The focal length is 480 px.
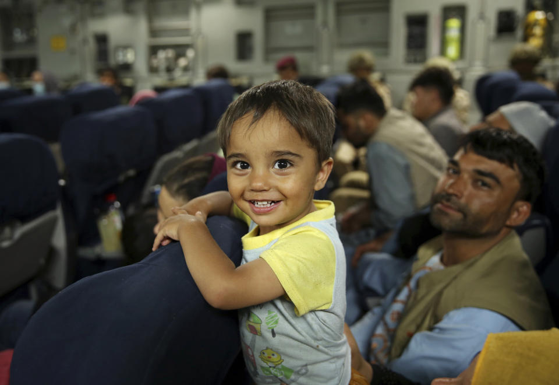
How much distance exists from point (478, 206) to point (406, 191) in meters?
0.98

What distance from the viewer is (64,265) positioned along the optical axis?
222 cm

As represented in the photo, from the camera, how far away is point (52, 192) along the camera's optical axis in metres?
1.92

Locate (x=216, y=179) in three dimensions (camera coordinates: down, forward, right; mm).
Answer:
(-32, 1171, -155)

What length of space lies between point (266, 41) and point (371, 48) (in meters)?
1.93

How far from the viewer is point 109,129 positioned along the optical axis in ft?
6.98

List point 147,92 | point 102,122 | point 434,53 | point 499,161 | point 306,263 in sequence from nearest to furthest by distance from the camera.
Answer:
1. point 306,263
2. point 499,161
3. point 102,122
4. point 147,92
5. point 434,53

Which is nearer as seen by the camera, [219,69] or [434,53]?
[219,69]

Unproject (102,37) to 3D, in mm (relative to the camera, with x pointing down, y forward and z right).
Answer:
(-3045, 9391, -3492)

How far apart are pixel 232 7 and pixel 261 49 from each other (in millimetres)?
937

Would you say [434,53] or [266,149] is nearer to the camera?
[266,149]

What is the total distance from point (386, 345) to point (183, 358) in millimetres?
1082

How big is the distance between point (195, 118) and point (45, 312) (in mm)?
2874

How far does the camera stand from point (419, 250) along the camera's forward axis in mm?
1843

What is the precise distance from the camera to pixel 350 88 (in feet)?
9.23

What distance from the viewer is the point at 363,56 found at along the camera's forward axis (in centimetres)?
575

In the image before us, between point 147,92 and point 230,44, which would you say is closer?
point 147,92

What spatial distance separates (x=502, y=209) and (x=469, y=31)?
6752 mm

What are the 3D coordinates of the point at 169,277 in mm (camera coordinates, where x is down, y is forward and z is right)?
(123, 687, -159)

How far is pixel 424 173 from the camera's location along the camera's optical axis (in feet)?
8.32

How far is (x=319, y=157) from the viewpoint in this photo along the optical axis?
916 mm

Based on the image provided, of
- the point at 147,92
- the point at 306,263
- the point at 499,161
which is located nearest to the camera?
the point at 306,263

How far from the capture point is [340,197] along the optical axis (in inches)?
134
